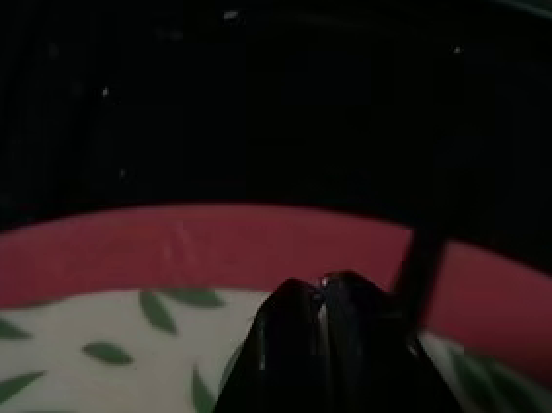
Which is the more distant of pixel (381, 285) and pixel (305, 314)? Pixel (381, 285), I'd say.
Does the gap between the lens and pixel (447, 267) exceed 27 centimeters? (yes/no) No.
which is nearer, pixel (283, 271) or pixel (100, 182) It's pixel (283, 271).
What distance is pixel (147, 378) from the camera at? Close to 12 centimeters.
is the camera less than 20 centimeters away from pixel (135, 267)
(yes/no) Yes.
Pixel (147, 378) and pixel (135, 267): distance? Estimated: 2 centimeters.
